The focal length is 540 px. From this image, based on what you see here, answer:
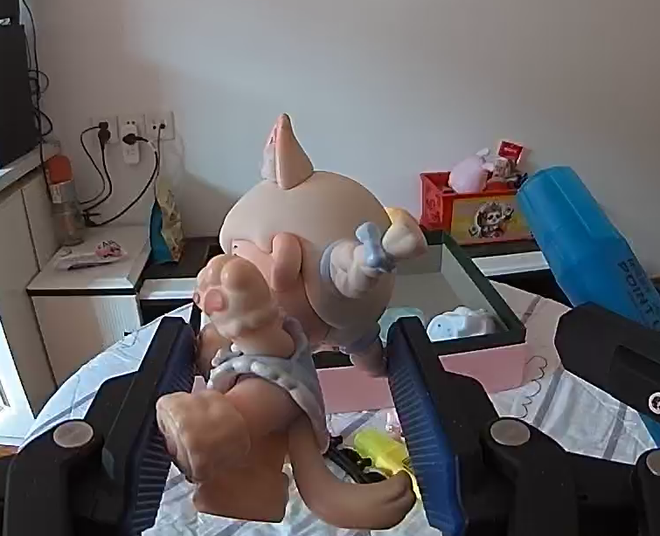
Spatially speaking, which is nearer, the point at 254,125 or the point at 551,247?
the point at 551,247

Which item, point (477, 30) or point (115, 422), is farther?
point (477, 30)

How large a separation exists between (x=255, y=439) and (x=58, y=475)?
1.49 inches

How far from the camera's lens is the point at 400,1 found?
1.41 m

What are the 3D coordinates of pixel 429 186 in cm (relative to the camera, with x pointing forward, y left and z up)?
(153.9, -29.2, 23.3)

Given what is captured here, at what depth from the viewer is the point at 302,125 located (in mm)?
1513

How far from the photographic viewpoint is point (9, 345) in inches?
43.76

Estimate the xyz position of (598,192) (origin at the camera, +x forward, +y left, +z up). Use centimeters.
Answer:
(173.4, -95.8, 23.8)

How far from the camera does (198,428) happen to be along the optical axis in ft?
0.28

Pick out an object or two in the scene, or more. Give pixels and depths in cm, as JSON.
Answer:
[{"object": "pale blue outfit", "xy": [302, 384], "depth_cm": 10.0}]

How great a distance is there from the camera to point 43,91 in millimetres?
1365

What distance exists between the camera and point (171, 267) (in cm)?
140.6

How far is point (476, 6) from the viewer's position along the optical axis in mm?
1436

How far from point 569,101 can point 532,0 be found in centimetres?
35.3

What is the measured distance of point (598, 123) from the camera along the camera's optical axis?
163.1 centimetres

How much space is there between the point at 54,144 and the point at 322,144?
0.81m

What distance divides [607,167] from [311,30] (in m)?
1.13

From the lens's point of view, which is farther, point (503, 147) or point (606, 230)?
point (503, 147)
